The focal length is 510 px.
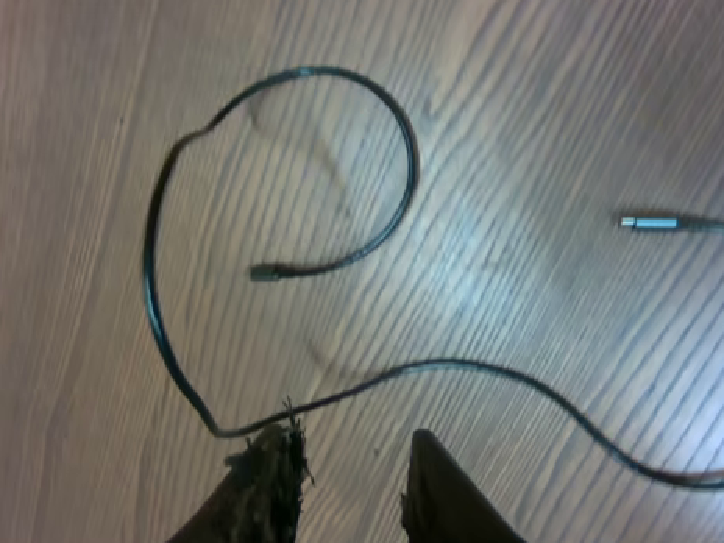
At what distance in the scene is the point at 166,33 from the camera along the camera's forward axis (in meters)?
0.351

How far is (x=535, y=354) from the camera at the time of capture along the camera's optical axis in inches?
12.59

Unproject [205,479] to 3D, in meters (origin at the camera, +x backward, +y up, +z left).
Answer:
(-0.423, -0.175, 0.132)

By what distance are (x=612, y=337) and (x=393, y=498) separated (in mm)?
191

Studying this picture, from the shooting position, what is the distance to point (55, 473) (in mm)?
478

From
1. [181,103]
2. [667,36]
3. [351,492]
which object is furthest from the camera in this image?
[351,492]

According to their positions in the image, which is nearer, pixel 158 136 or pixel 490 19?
pixel 490 19

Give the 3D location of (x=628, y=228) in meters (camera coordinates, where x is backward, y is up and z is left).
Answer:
(-0.289, 0.025, -0.152)

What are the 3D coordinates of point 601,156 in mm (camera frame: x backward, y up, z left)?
(-286, 65, -136)

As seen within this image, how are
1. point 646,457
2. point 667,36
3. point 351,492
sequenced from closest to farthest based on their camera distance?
point 667,36 → point 646,457 → point 351,492

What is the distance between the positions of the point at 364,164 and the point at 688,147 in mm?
184

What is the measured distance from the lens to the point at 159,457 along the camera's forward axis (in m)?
0.433

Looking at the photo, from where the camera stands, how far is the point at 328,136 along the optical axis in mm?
331

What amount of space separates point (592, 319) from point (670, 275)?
4.9 centimetres

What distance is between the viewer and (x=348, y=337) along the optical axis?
0.356 m

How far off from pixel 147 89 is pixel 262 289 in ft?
0.551

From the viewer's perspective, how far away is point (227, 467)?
0.414 metres

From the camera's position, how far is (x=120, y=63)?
36.7cm

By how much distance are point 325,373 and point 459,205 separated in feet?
0.504

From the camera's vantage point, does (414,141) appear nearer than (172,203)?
Yes

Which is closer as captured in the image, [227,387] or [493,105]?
[493,105]

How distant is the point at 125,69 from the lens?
366 mm

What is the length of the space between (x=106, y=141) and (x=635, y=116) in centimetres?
36.3
